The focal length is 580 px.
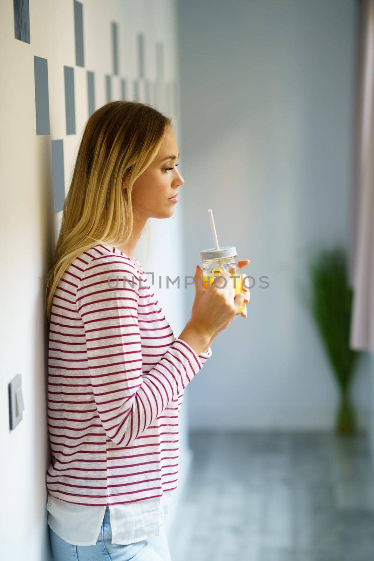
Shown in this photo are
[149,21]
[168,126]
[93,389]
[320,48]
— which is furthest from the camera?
[320,48]

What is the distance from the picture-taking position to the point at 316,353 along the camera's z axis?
3482 mm

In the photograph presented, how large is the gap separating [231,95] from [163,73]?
27.5 inches

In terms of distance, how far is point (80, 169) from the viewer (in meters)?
1.12

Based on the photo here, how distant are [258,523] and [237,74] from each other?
7.91ft

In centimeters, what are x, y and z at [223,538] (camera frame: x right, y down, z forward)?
(16, 114, 254)

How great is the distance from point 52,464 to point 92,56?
3.37 feet

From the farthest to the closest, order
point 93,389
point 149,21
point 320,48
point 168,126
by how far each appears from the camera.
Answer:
point 320,48, point 149,21, point 168,126, point 93,389

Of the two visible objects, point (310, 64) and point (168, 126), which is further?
point (310, 64)

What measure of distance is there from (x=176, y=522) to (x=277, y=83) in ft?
7.96

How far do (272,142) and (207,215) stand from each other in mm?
602

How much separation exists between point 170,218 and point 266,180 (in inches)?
31.8

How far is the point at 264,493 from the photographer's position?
288cm

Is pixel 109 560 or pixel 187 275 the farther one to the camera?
pixel 187 275

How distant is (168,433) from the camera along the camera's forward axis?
1092mm

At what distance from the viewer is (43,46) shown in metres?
1.11

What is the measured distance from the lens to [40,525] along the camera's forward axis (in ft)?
3.51

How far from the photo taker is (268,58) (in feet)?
10.9

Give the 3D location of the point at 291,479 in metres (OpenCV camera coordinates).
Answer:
(0.54, 1.04, 2.99)

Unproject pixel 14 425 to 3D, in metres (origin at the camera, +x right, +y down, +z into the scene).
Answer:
(-0.27, 0.23, 0.92)

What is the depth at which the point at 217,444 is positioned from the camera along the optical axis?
11.3 feet

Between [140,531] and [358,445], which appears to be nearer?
[140,531]

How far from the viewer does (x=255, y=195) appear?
3438mm
